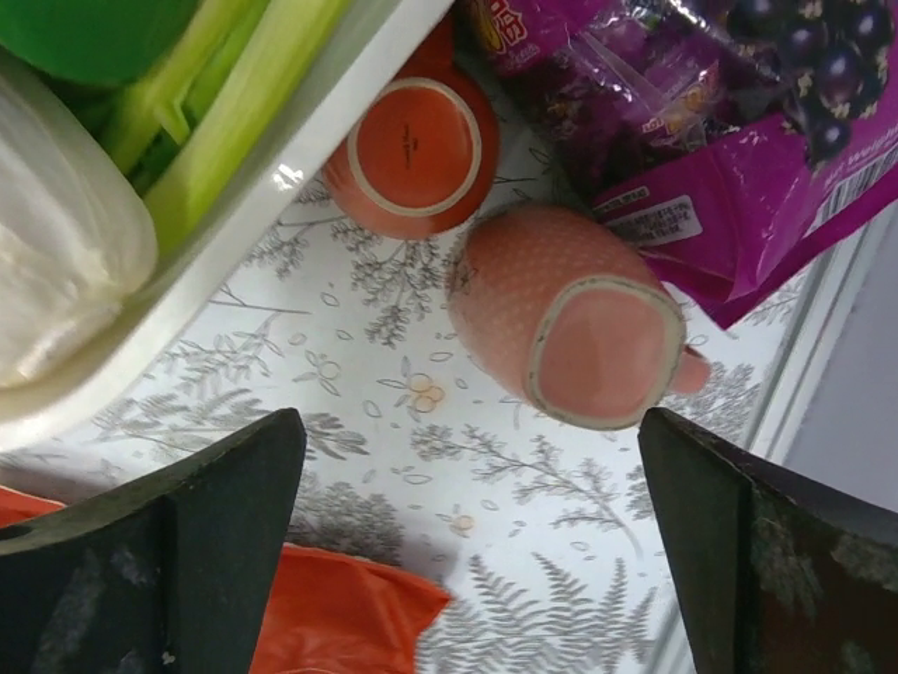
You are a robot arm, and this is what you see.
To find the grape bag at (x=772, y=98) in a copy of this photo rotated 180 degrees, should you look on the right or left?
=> Left.
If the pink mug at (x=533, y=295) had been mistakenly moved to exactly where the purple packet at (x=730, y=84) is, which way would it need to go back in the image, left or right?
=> Left.
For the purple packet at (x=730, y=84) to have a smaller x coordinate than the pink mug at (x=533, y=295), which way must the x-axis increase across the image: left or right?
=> Left.
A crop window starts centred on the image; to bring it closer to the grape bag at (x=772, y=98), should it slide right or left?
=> Right.
